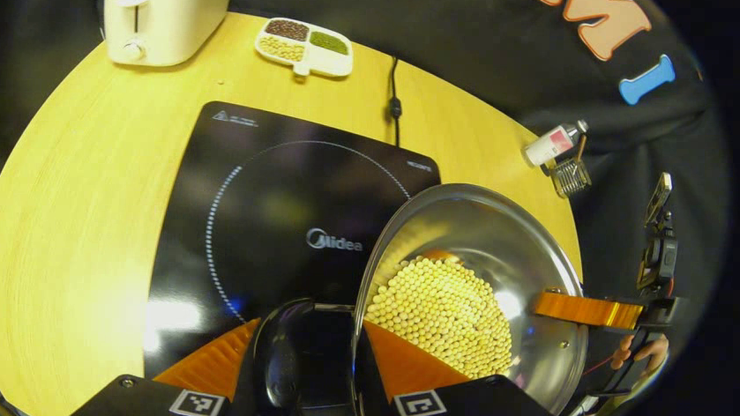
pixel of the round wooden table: (81,172)
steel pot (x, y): (522,252)
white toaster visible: yes
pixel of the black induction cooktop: (274,207)
